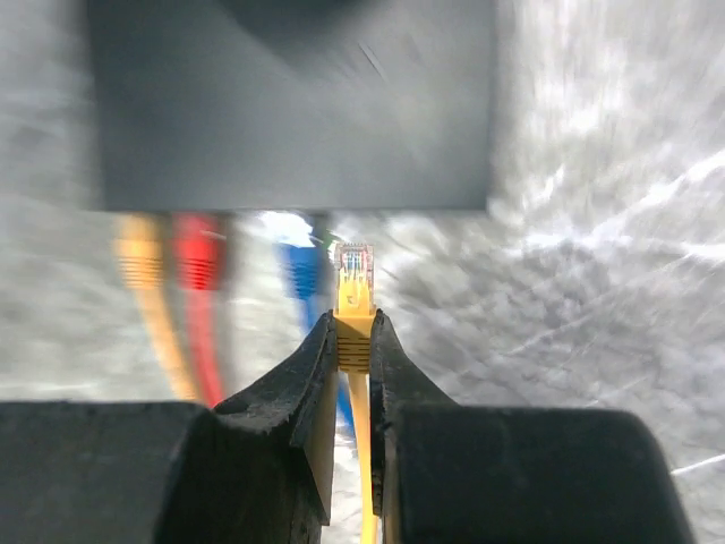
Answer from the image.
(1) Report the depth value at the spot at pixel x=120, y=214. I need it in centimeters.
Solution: About 21.0 cm.
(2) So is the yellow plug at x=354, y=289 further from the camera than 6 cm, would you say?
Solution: Yes.
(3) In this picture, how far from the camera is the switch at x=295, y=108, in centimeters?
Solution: About 18.3 cm.
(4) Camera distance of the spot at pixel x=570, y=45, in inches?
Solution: About 6.2 in.
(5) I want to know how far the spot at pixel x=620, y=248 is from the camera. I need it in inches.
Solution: About 6.6 in.
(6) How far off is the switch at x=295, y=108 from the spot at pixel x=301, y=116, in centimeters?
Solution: About 0.4 cm.
